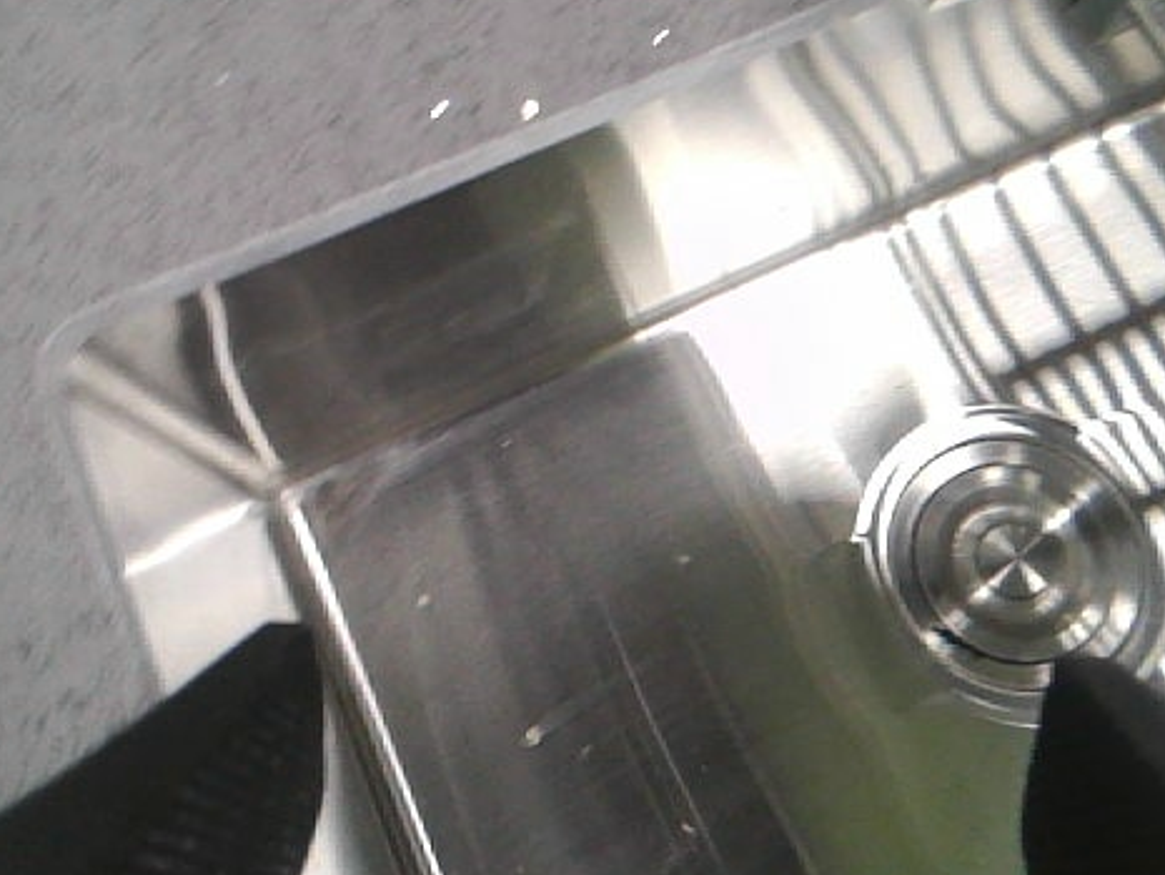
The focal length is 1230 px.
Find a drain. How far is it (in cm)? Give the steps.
Pixel: (1003, 530)
Edge pixels: (905, 613), (1132, 500)
Size in the image = sqrt((1132 - 905)^2 + (613 - 500)^2) = 254 px
Real size ≈ 11.4 cm
Distance = focal length * real size / size in the image = 1230 * 11.4 / 254 = 55.2 cm
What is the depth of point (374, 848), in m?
0.451
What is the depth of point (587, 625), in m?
0.508
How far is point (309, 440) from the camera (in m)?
0.465
